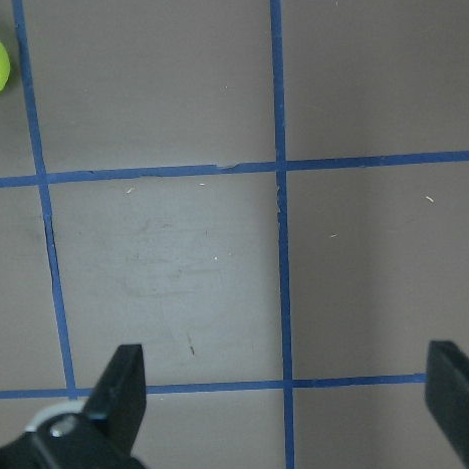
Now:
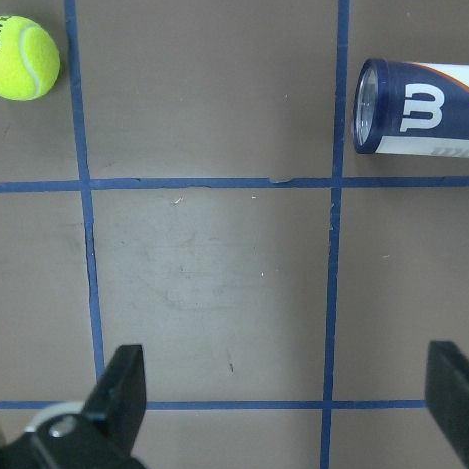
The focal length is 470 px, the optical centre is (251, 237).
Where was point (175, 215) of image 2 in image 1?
[128, 204]
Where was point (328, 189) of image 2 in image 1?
[273, 173]
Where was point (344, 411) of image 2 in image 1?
[305, 390]
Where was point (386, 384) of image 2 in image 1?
[343, 361]
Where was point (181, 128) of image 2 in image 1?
[129, 121]
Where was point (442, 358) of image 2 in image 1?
on the gripper
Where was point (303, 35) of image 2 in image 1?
[238, 27]
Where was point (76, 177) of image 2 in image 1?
[33, 172]
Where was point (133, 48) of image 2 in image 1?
[79, 48]
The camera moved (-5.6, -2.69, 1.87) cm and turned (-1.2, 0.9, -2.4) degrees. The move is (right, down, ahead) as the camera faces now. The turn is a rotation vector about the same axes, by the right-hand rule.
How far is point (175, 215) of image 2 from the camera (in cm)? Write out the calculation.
Match in image 1: (128, 204)
Lens distortion: small
Without the rotation = (128, 204) rotated by (1.2, -0.9, 2.4) degrees = (122, 189)
Parallax in x = 122 - 175 = -53 px
Pixels from centre = 122 - 251 = -129 px
Depth = (focal length · move right - pixels from centre · move ahead) / parallax = (470 · (-5.6) - (-129) · 1.87) / (-53) = (-2632 - (-241.23)) / (-53) = -2390.77 / (-53) = 45.1 cm
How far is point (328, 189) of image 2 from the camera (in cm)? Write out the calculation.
Match in image 1: (273, 173)
Lens distortion: small
Without the rotation = (273, 173) rotated by (1.2, -0.9, 2.4) degrees = (269, 164)
Parallax in x = 269 - 328 = -59 px
Pixels from centre = 269 - 251 = 18 px
Depth = (focal length · move right - pixels from centre · move ahead) / parallax = (470 · (-5.6) - 18 · 1.87) / (-59) = (-2632 - 33.66) / (-59) = -2665.66 / (-59) = 45.2 cm
